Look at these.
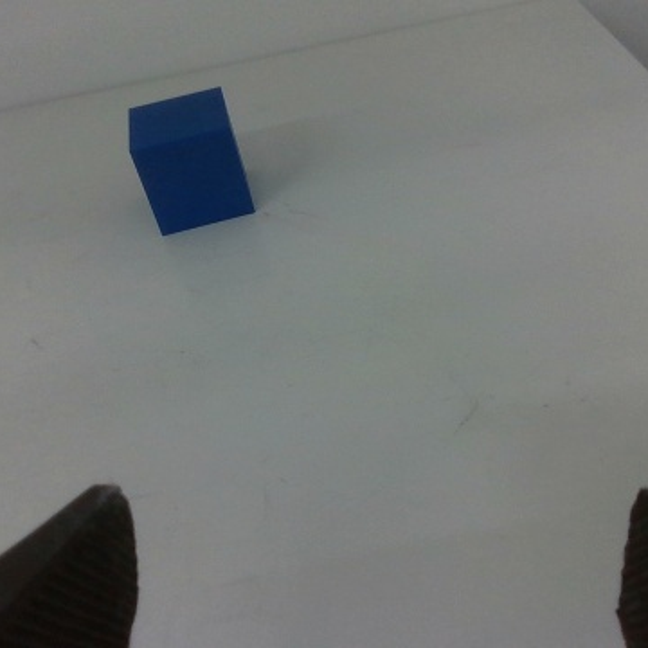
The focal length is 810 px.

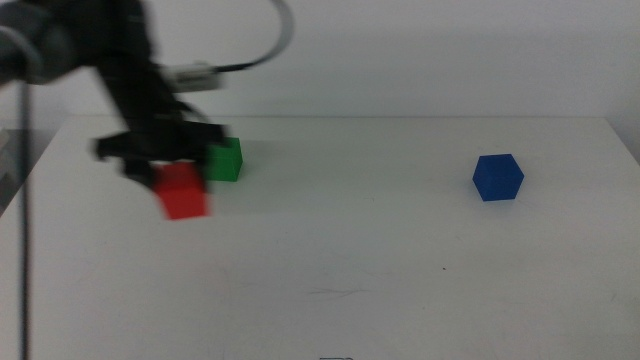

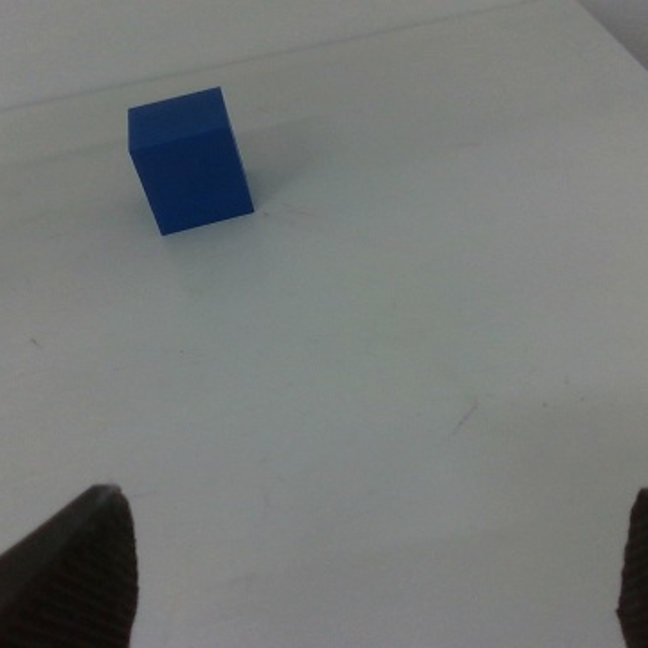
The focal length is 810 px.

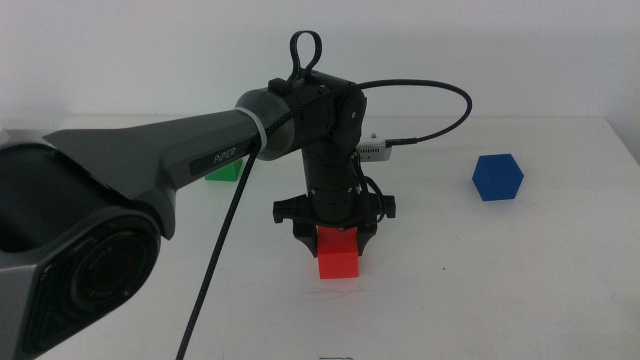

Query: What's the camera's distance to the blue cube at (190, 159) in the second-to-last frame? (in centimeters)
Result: 41.1
